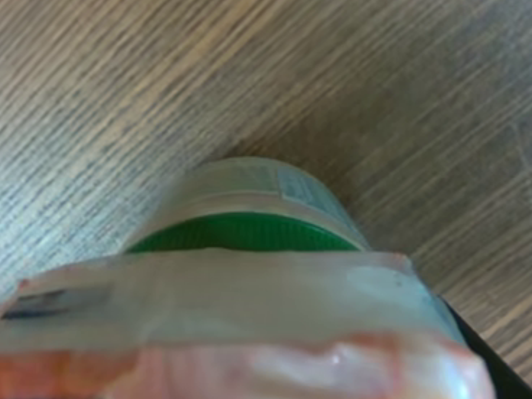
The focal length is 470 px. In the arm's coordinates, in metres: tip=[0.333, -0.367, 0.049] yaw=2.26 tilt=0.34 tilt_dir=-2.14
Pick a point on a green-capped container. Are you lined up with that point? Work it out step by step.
Green-capped container: at (246, 204)
Going straight down, the gripper lands at: (272, 243)
Error right in the picture ~ -0.002 m
Error up in the picture ~ 0.024 m
Picture right, in the arm's axes = (cos(yaw), sin(yaw)) = (cos(2.26), sin(2.26)) = (-0.636, 0.772)
Picture up, in the arm's axes = (-sin(yaw), cos(yaw)) = (-0.772, -0.636)
Move = error right * picture right + error up * picture up = -0.002 * (-0.636, 0.772) + 0.024 * (-0.772, -0.636) = (-0.017, -0.017) m
New position = tip + move = (0.333, -0.367) + (-0.017, -0.017) = (0.316, -0.384) m
Length of the move = sqrt((-0.017)**2 + (-0.017)**2) = 0.024 m
Lined up (within 0.02 m)? 0.024 >= 0.02, so no
